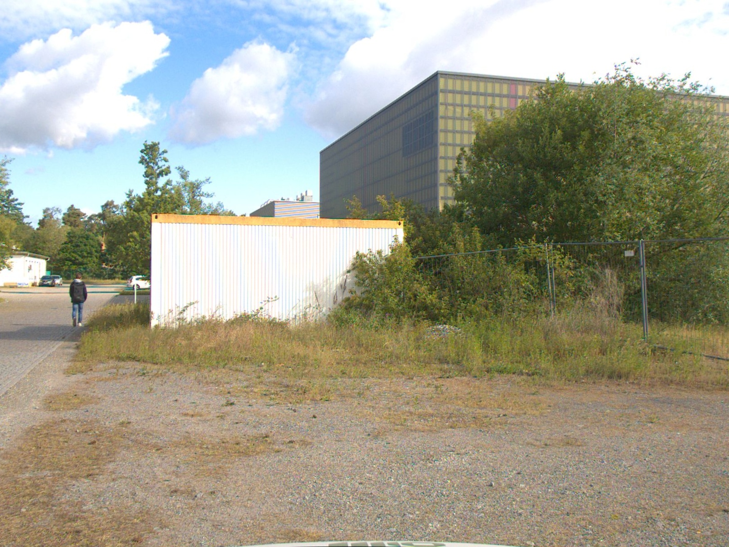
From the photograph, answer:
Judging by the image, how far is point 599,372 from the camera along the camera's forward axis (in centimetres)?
1107

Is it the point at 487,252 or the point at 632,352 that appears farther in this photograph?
the point at 487,252

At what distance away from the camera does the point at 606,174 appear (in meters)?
18.0

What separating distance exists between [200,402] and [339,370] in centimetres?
320

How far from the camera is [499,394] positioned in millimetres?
9332

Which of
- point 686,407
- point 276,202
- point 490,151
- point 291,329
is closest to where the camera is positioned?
point 686,407

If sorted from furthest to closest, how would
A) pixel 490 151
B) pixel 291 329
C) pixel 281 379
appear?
pixel 490 151 > pixel 291 329 > pixel 281 379

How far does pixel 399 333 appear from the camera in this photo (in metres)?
15.9

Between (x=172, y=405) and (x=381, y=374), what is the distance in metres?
3.56

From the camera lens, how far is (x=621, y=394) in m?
9.39

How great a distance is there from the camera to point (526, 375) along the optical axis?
1090 centimetres

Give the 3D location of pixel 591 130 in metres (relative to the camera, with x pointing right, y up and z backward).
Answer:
(6.10, 3.67, -19.89)

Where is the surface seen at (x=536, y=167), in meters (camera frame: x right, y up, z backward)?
(4.61, 2.71, -19.76)

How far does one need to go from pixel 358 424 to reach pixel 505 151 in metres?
14.9

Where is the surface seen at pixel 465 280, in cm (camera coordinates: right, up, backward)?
(247, -16, -1799)

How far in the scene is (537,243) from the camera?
1947cm

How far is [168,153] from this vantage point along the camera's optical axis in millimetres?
71128

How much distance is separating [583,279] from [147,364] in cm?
1136

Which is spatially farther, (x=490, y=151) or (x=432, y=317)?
(x=490, y=151)

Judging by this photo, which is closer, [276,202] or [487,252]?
[487,252]

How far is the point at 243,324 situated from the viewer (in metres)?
17.0

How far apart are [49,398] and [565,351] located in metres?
8.19

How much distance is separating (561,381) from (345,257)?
8.41 metres
